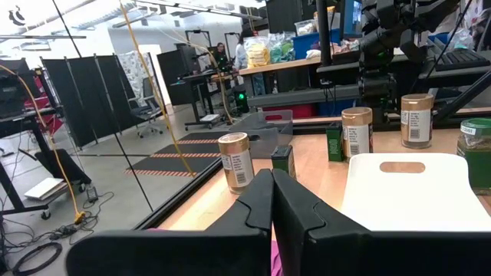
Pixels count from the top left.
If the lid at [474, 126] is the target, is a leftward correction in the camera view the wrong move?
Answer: yes
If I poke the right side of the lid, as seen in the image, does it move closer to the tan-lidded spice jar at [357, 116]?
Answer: yes
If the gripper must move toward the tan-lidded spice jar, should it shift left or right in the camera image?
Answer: right
